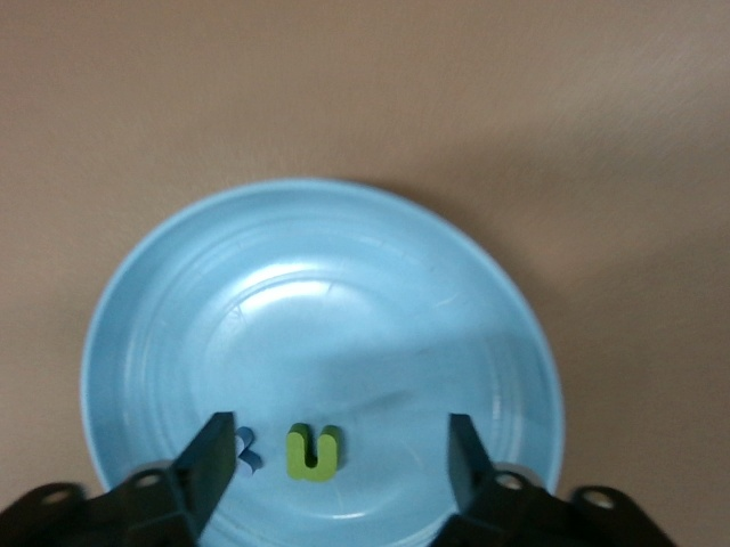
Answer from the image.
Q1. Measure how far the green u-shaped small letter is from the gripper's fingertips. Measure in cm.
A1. Looks like 4.1 cm.

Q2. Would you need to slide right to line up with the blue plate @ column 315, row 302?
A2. No.

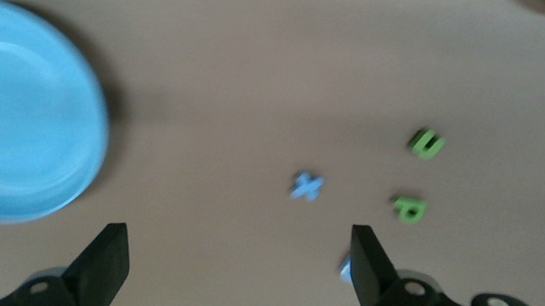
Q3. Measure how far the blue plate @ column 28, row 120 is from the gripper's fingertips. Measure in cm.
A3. Looks like 26.9 cm.

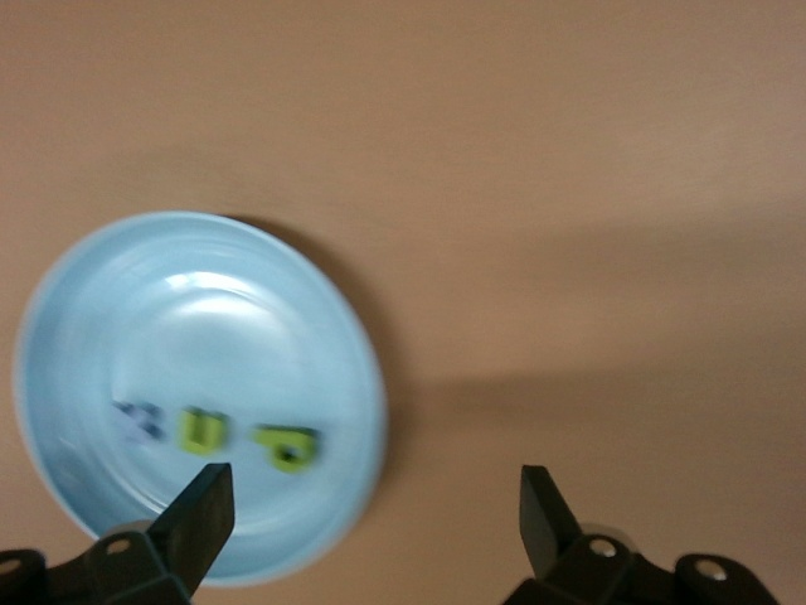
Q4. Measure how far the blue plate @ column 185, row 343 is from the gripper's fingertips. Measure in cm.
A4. Looks like 15.9 cm.

